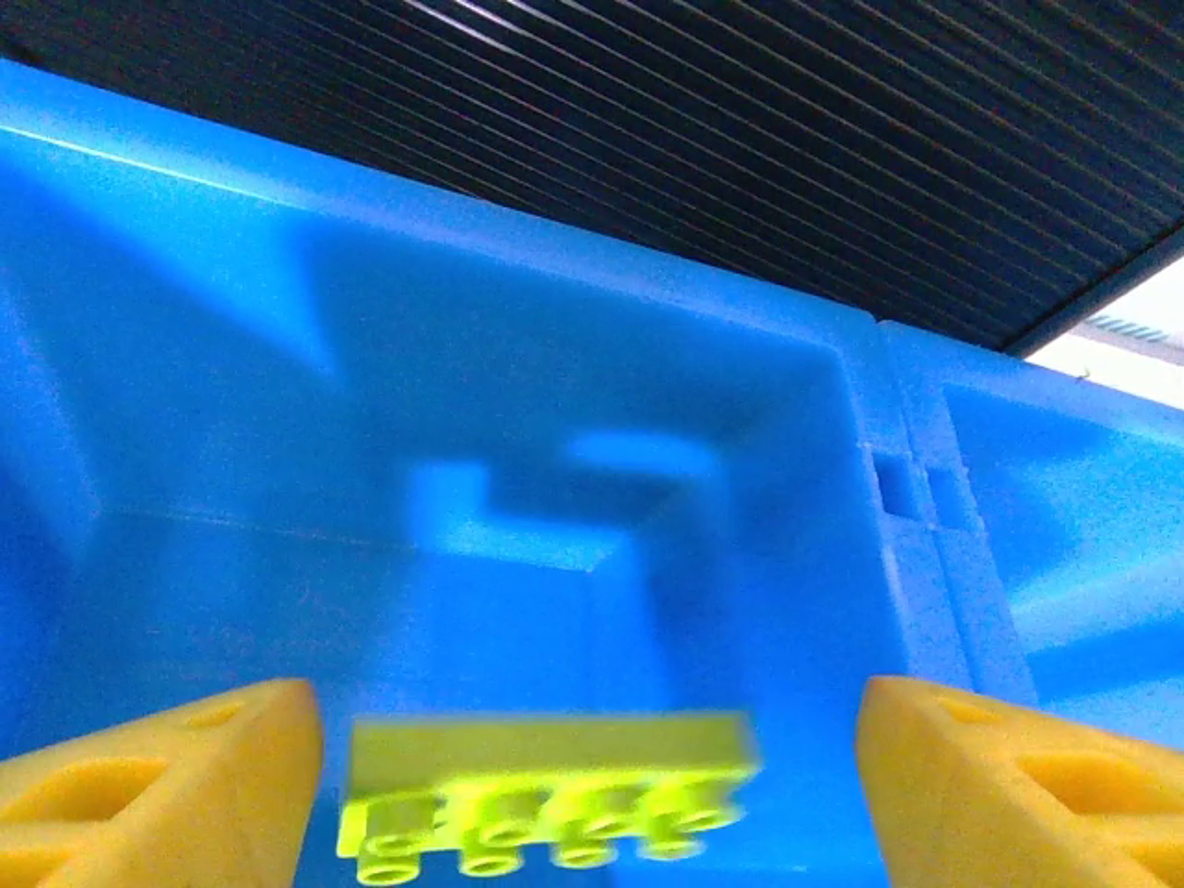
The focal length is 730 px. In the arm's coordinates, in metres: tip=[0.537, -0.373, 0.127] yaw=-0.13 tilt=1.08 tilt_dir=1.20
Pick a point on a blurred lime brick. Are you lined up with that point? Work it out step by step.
Blurred lime brick: pixel (555, 777)
Spot straight below the gripper: (583, 723)
Gap right in the image ≈ -0.003 m
Gap up in the image ≈ -0.006 m
Image right, in the arm's axes = (cos(yaw), sin(yaw)) = (cos(-0.13), sin(-0.13)) = (0.992, -0.130)
Image up, in the arm's axes = (-sin(yaw), cos(yaw)) = (0.130, 0.992)
Move = gap right * image right + gap up * image up = -0.003 * (0.992, -0.130) + (-0.006) * (0.130, 0.992) = (-0.004, -0.006) m
Target = tip + move = (0.537, -0.373) + (-0.004, -0.006) = (0.533, -0.379) m
Distance to move = sqrt((-0.004)^2 + (-0.006)^2) = 0.007 m
Lined up (within 0.02 m)? 0.007 < 0.02, so yes
